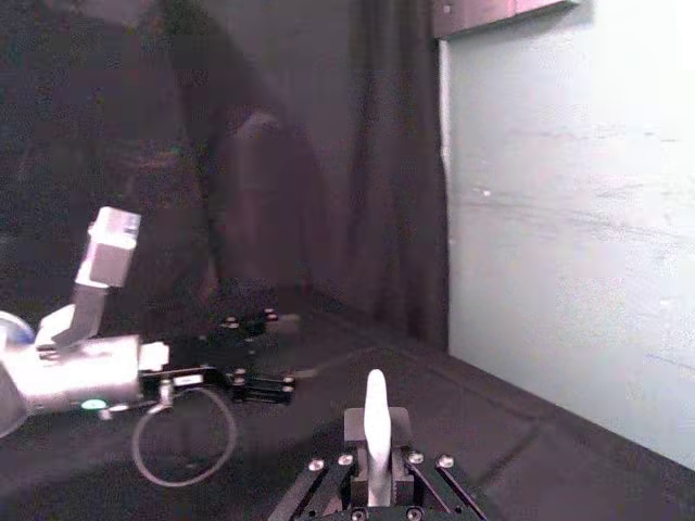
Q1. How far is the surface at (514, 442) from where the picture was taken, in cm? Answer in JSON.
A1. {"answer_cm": 43.0}

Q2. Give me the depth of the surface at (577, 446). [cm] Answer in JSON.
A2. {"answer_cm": 41.7}

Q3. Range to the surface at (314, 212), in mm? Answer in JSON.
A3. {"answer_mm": 901}

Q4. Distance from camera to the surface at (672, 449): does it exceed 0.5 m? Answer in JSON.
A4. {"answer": true}

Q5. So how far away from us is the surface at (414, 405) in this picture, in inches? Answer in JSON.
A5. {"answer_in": 19.7}

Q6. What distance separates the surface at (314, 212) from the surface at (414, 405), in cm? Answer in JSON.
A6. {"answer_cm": 50.7}

